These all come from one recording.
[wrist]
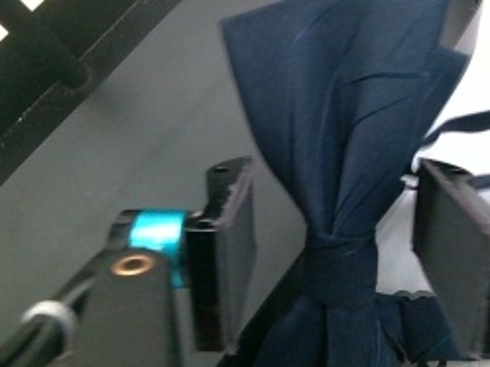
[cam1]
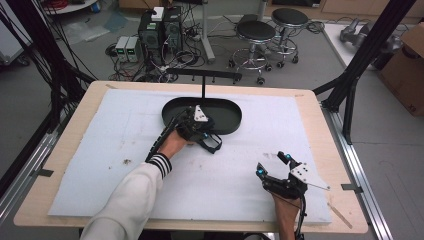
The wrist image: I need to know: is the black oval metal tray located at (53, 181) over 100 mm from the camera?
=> Yep
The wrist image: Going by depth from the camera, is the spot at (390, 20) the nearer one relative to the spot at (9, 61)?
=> Yep
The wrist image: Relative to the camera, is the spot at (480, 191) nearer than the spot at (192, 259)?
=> Nope
